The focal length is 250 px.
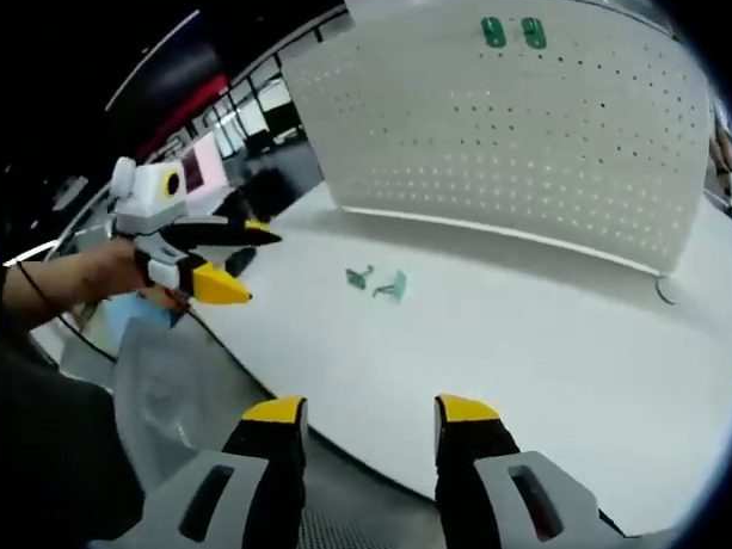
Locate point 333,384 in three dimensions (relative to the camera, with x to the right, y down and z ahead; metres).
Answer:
(-0.038, 0.128, 0.273)

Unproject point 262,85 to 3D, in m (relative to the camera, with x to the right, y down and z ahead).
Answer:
(-2.061, -3.751, 3.648)

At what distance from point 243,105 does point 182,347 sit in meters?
5.710

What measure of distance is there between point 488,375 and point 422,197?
12.55 inches

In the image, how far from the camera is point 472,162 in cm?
32.5

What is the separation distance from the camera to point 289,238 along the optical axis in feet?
1.877

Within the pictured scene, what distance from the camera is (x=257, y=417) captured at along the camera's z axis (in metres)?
0.080

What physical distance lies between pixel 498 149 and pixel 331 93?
29.7cm

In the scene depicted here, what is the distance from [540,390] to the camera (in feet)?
0.623

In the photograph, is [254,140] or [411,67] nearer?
[411,67]

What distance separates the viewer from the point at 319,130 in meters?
0.445

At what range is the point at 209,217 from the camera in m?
0.249

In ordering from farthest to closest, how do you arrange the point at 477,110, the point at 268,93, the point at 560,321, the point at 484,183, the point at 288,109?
the point at 268,93 > the point at 288,109 > the point at 484,183 > the point at 477,110 > the point at 560,321

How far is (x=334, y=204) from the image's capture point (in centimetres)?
62.9

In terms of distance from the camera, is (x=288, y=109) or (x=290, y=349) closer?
(x=290, y=349)

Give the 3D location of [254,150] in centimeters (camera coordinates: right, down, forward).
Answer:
(-130.8, -146.0, 252.2)

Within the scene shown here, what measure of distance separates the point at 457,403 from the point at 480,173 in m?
0.343

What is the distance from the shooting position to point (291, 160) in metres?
2.319

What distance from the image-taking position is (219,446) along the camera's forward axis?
23.8cm

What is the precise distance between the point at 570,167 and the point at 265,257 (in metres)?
0.596

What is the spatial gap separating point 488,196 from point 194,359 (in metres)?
0.582

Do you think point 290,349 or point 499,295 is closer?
point 499,295

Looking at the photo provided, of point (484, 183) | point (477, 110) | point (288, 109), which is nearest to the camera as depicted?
point (477, 110)
